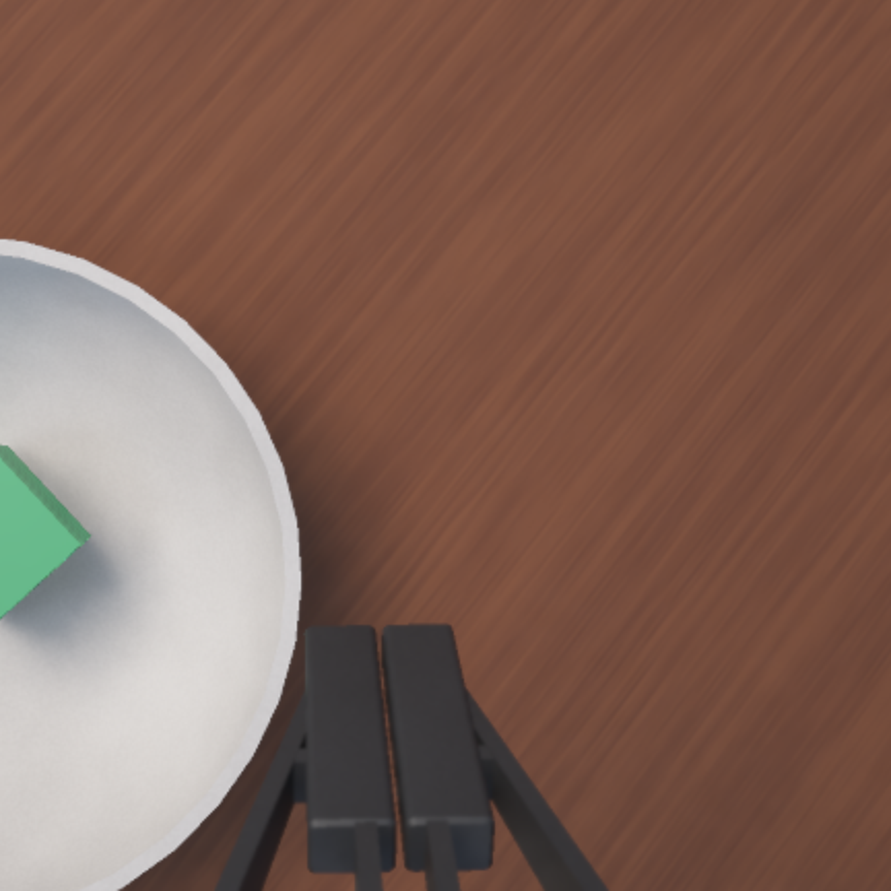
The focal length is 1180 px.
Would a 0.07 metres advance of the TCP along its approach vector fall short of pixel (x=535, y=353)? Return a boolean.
true
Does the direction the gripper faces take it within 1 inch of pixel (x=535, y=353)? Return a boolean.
false
